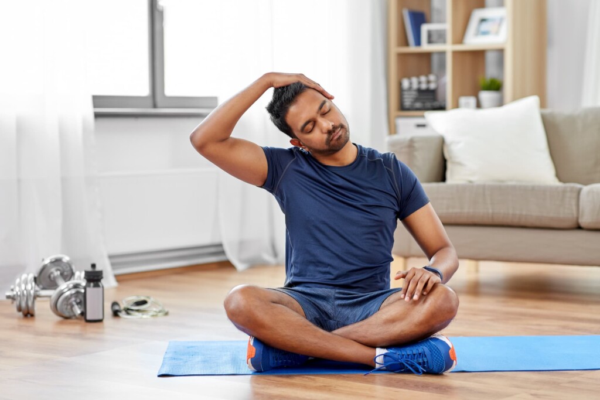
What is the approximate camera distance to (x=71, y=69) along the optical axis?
3.84 m

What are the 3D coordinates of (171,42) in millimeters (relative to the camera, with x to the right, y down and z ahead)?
(-667, -818, 4582)

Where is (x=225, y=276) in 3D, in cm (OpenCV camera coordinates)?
(-36, 37, 429)

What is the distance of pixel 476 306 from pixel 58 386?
1.73 metres

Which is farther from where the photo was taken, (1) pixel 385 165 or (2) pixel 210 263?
(2) pixel 210 263

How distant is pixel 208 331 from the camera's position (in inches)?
114

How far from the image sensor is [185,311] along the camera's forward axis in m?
3.31

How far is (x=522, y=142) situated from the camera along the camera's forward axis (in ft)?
12.8

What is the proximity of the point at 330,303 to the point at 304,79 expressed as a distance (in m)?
0.58

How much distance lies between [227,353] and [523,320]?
112 centimetres

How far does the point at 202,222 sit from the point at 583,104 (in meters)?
2.37

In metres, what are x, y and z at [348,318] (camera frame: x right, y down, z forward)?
(0.12, 0.30, 2.25)

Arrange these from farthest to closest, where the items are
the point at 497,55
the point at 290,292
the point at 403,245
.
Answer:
1. the point at 497,55
2. the point at 403,245
3. the point at 290,292

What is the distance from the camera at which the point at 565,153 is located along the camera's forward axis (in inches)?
157

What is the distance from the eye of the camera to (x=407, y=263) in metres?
4.33

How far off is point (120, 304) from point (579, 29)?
3.33 meters

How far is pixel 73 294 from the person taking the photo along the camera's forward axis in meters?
3.13

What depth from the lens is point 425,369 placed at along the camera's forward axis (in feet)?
7.23

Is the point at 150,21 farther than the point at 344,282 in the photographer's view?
Yes

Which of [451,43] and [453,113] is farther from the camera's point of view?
[451,43]

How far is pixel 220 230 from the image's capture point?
4648mm

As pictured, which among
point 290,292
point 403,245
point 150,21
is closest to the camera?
point 290,292
